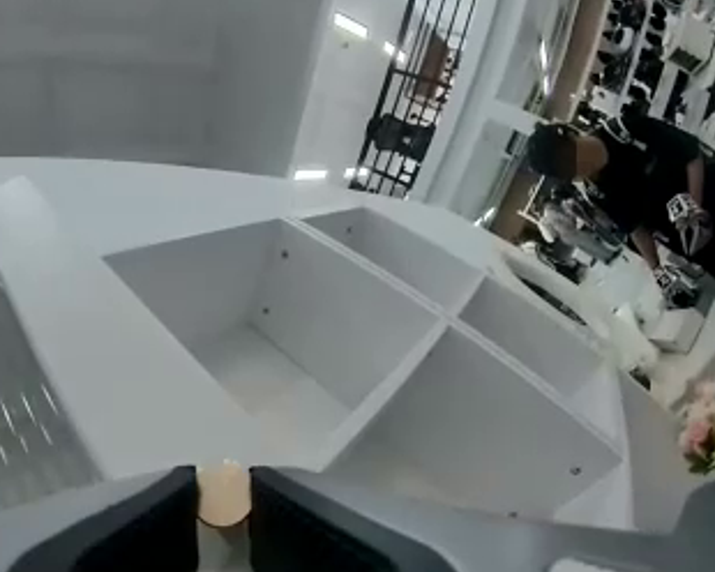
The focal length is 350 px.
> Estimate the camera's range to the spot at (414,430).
Approximately 57.7cm.
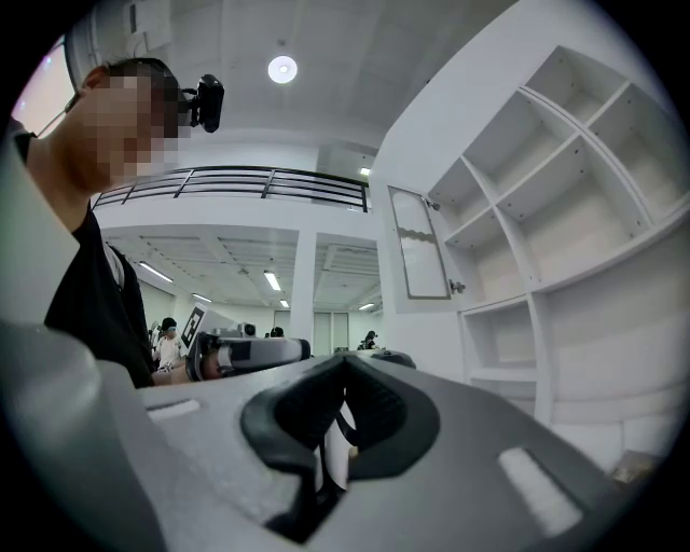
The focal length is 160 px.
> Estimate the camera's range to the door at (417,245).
Approximately 63.5cm.
